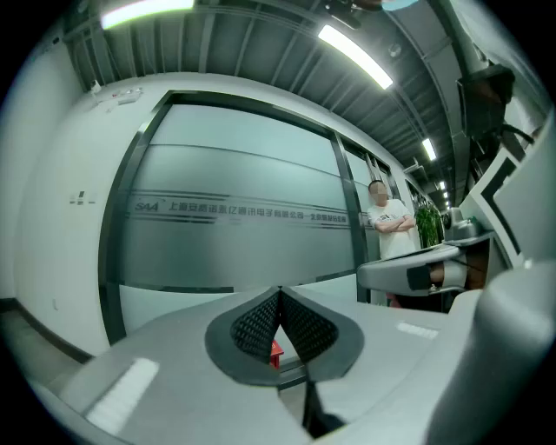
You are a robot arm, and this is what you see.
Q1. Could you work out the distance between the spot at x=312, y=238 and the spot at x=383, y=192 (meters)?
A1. 0.93m

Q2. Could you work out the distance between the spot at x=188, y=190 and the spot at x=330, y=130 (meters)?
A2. 1.79m

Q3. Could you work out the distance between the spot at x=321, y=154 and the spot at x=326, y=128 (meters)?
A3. 0.47m

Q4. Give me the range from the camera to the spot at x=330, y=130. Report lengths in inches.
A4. 58in

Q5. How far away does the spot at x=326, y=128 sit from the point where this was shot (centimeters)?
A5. 144cm

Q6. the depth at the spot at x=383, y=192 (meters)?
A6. 1.13m

